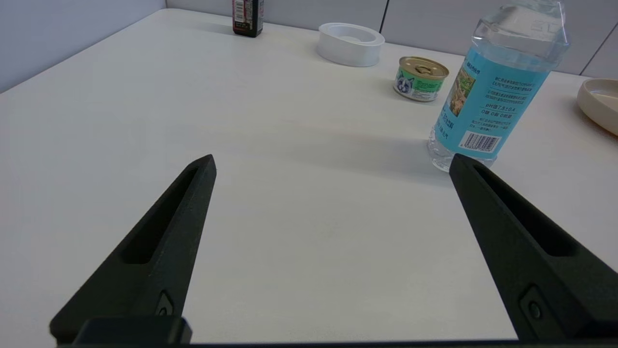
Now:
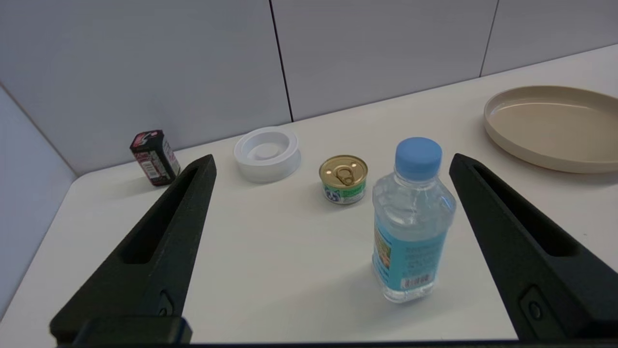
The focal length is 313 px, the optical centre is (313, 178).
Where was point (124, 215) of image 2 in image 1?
[199, 40]
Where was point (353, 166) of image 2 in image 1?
[434, 69]
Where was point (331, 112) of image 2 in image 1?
[419, 47]
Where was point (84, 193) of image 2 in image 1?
[169, 18]
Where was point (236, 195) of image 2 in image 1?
[307, 62]
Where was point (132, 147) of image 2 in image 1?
out of view
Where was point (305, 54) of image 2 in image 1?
out of view
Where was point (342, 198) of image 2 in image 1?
[412, 89]
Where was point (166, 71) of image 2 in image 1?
out of view
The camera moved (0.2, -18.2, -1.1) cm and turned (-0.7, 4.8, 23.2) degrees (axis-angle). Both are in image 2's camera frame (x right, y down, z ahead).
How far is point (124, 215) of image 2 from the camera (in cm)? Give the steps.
Match in image 1: (199, 40)
Lens distortion: small
Corrected for the turn = (199, 40) rotated by (0.7, -4.8, -23.2) degrees = (119, 94)
Disparity in y = 94 - 215 = -121 px
Pixels from centre = 94 - 178 = -84 px
Depth = (focal length × move down - pixels from centre × move ahead) / disparity = (313 × (-18.2) - (-84) × (-1.1)) / (-121) = (-5696.6 - 92.4) / (-121) = -5789 / (-121) = 47.8 cm
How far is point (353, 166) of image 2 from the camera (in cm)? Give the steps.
Match in image 1: (434, 69)
Lens distortion: small
Corrected for the turn = (434, 69) rotated by (0.7, -4.8, -23.2) degrees = (354, 34)
Disparity in y = 34 - 166 = -132 px
Pixels from centre = 34 - 178 = -144 px
Depth = (focal length × move down - pixels from centre × move ahead) / disparity = (313 × (-18.2) - (-144) × (-1.1)) / (-132) = (-5696.6 - 158.4) / (-132) = -5855 / (-132) = 44.4 cm
